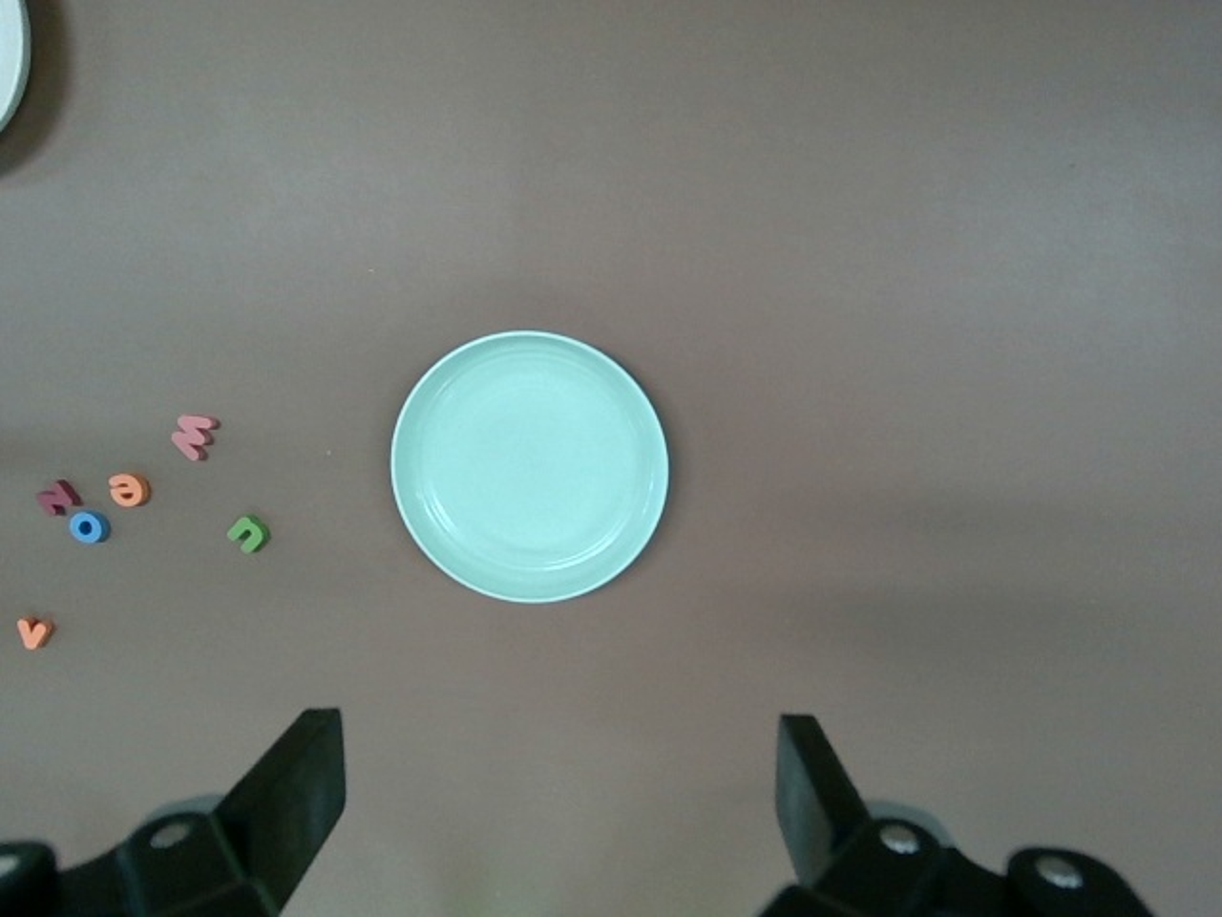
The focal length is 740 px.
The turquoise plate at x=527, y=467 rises 2.0 centimeters from the table.
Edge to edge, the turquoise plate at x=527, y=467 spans 19.7 centimeters.
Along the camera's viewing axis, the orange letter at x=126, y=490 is 56.4 centimeters out.
